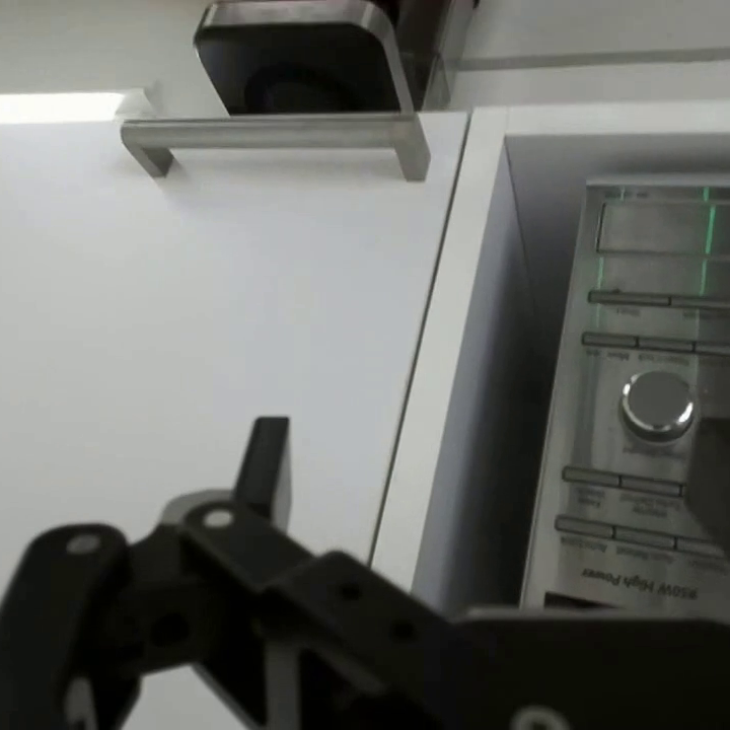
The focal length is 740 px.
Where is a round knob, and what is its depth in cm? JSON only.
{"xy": [655, 407], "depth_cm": 30.5}
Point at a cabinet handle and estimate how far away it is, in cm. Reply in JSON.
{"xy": [282, 130], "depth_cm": 38.8}
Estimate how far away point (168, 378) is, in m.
0.388
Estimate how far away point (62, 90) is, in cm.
107.9
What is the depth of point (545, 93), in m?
0.832
